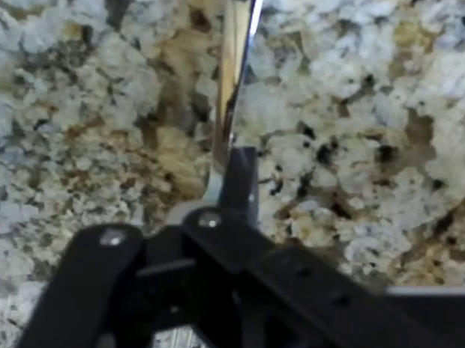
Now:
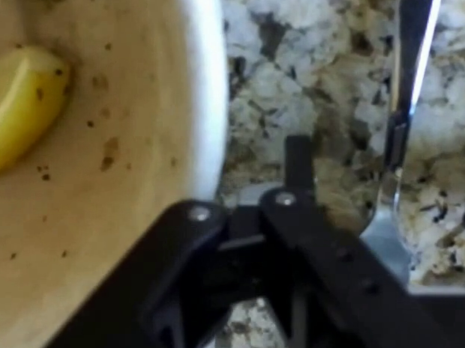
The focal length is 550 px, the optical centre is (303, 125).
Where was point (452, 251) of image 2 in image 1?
[288, 223]
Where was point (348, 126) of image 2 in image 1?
[190, 99]
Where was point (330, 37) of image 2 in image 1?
[171, 12]
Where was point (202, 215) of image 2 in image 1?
on the gripper
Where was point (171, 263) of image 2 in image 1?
on the gripper
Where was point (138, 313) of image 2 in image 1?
on the gripper
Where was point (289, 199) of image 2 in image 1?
on the gripper
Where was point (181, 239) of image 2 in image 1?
on the gripper
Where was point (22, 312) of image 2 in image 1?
out of view
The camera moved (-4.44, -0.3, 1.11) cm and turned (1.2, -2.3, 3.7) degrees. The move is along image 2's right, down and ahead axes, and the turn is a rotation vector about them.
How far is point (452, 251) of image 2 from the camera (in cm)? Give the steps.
Same point in image 1: (288, 223)
Lens distortion: small
Without the rotation = (288, 223) rotated by (-1.2, 2.3, -3.7) degrees = (317, 235)
Disparity in x = 317 - 452 = -135 px
Pixels from centre = 317 - 303 = 14 px
Depth = (focal length * move right - pixels from centre * move ahead) / disparity = (550 * (-4.44) - 14 * 1.11) / (-135) = (-2442 - 15.54) / (-135) = -2457.54 / (-135) = 18.2 cm
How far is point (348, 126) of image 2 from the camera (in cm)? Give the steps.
Same point in image 1: (190, 99)
Lens distortion: small
Without the rotation = (190, 99) rotated by (-1.2, 2.3, -3.7) degrees = (212, 117)
Disparity in x = 212 - 348 = -136 px
Pixels from centre = 212 - 303 = -91 px
Depth = (focal length * move right - pixels from centre * move ahead) / disparity = (550 * (-4.44) - (-91) * 1.11) / (-136) = (-2442 - (-101.01)) / (-136) = -2340.99 / (-136) = 17.2 cm
